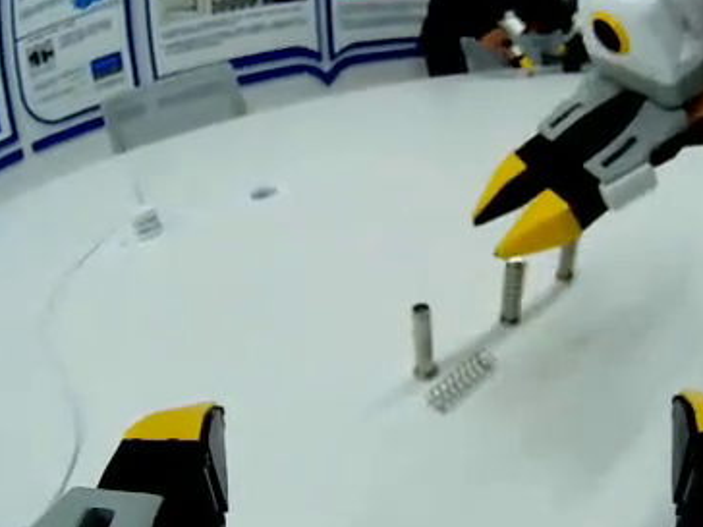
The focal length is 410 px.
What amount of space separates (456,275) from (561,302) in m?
0.096

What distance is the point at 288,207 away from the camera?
0.514 m

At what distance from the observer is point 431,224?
43.4cm

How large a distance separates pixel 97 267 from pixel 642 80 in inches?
22.46

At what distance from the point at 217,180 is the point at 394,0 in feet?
7.068

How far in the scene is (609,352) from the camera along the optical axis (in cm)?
24.6

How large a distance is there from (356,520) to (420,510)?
0.113ft

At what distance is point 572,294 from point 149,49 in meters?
2.159

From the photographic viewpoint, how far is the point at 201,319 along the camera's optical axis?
0.349 metres

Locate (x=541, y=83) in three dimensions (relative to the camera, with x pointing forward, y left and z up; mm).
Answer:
(1073, -573, 555)

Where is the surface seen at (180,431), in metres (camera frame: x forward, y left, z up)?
(0.092, 0.045, -0.043)

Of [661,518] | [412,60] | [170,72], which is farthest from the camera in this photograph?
[412,60]

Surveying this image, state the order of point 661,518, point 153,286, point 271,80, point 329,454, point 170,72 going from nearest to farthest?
point 661,518, point 329,454, point 153,286, point 170,72, point 271,80

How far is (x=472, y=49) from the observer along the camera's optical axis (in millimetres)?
1306

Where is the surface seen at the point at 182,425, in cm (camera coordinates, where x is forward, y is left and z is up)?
(9.5, 4.6, -4.2)

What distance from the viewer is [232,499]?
0.207 metres

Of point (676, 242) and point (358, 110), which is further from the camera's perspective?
point (358, 110)

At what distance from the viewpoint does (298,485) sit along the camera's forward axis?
21.3cm

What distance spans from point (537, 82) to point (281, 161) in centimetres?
91.3

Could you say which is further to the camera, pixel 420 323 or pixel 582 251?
pixel 582 251

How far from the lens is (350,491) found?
20.6cm

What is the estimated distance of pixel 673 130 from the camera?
154 millimetres

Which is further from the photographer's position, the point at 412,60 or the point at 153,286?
the point at 412,60
